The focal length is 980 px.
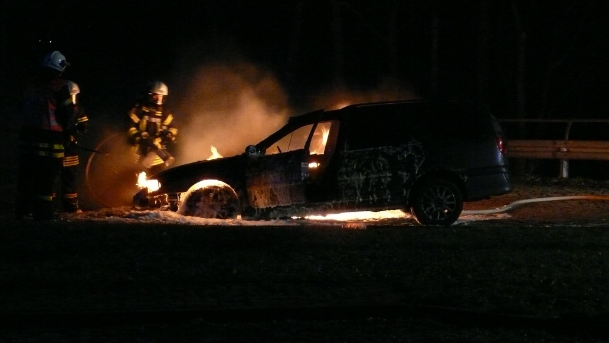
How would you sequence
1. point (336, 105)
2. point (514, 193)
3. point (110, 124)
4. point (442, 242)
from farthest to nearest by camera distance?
point (110, 124) > point (336, 105) > point (514, 193) > point (442, 242)

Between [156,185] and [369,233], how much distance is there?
3.56 meters

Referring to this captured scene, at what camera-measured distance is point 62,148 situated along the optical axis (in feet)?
40.1

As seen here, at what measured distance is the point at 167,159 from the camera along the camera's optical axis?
1465cm

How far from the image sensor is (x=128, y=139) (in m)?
14.5

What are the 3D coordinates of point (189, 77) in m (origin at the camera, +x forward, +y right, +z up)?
(24.93, -2.94, 2.39)

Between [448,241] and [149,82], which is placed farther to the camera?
[149,82]

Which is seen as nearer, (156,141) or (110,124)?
(156,141)

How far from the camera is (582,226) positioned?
12098mm

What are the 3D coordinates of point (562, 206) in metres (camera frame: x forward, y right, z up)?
(15.58, 4.11, -0.55)

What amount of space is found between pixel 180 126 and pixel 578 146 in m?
8.34

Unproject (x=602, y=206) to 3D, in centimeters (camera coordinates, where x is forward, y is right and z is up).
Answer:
(1551, 473, -56)

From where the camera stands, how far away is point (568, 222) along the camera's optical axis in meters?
13.4

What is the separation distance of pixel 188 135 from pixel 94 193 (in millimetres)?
3488

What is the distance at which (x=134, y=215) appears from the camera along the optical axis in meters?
13.1

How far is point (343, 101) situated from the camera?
2487 cm

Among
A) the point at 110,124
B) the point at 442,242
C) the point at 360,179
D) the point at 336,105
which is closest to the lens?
the point at 442,242

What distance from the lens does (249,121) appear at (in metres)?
19.3

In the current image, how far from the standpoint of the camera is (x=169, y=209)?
13.2 meters

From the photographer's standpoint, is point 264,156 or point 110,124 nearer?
point 264,156

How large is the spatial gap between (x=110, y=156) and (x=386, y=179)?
15.2ft

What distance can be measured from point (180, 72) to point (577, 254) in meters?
17.5

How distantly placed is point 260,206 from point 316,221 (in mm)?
927
